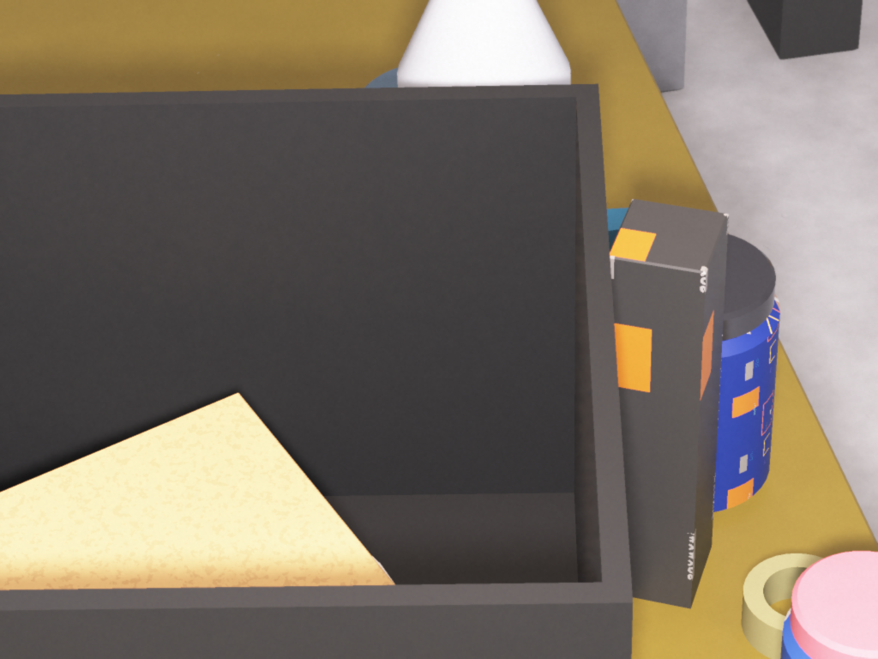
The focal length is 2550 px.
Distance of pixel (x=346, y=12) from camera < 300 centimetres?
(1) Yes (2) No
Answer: (1)
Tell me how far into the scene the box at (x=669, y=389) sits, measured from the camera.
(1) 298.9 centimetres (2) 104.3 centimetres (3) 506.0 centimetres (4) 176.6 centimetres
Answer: (2)
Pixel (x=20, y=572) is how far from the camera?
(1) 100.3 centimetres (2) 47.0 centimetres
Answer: (1)
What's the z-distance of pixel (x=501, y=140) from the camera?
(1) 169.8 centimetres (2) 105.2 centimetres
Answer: (2)
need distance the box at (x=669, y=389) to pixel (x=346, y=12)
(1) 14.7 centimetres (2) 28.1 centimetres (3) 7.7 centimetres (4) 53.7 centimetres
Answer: (4)
